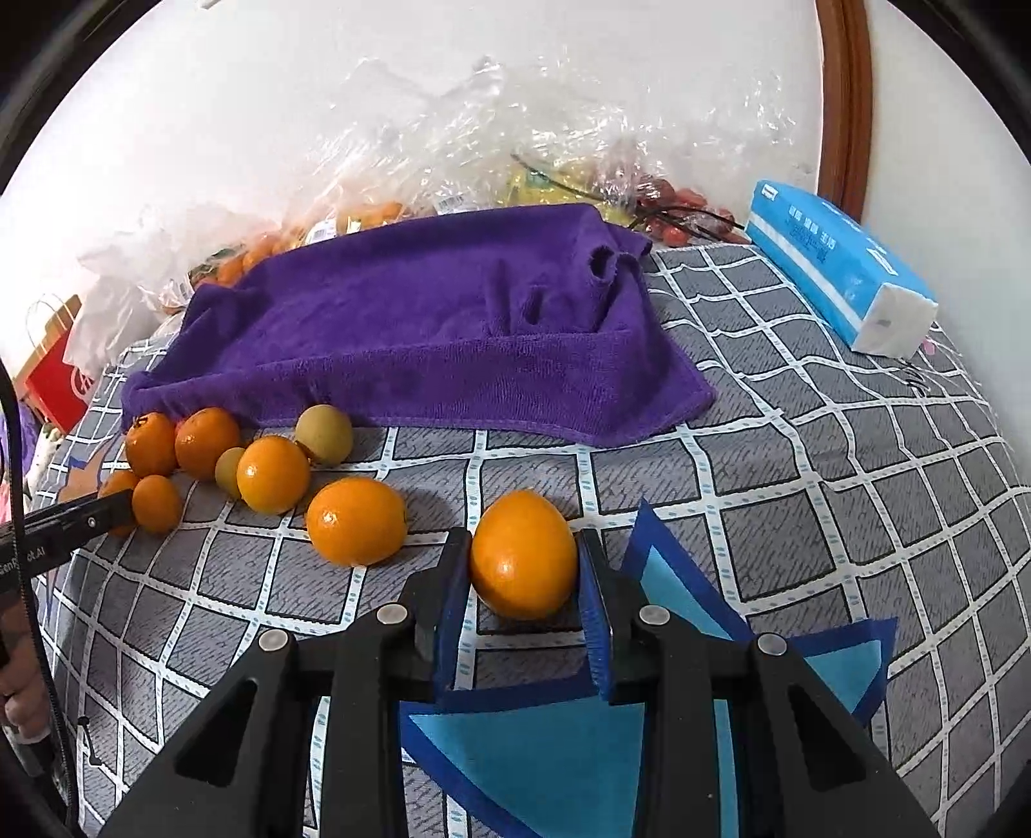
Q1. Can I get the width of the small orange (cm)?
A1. 3 cm

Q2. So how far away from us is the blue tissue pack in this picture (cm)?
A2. 17 cm

